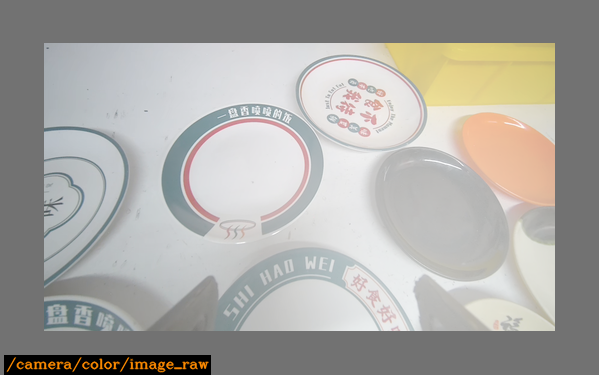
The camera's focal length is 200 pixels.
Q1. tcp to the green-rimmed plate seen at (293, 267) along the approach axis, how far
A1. The green-rimmed plate seen at (293, 267): 0.069 metres.

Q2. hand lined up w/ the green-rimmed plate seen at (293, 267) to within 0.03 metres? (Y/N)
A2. N

